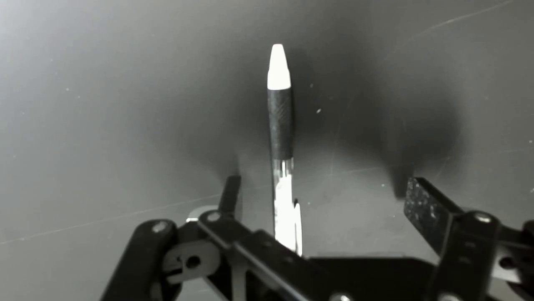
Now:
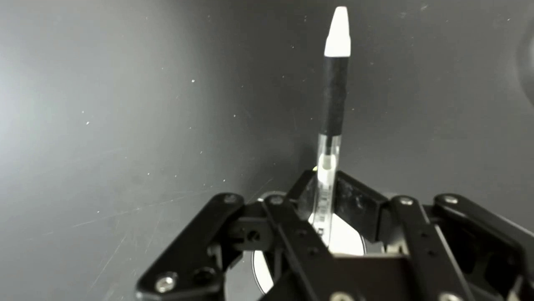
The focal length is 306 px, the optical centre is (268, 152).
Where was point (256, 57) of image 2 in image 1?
out of view
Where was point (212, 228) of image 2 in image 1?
on the gripper
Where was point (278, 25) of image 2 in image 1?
out of view
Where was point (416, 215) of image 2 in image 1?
on the gripper
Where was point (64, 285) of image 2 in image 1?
out of view
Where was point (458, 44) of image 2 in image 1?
out of view
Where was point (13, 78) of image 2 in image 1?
out of view
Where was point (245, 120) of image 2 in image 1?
out of view
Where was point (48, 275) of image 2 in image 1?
out of view
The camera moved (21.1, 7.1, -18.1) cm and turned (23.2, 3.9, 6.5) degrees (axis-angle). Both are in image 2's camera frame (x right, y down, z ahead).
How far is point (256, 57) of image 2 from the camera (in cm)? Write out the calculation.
Match in image 1: out of view, so can't triangulate
Depth ≈ 34.5 cm
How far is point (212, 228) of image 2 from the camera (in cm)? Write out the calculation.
Match in image 1: it moves with the camera, so can't triangulate
Depth ≈ 10.5 cm
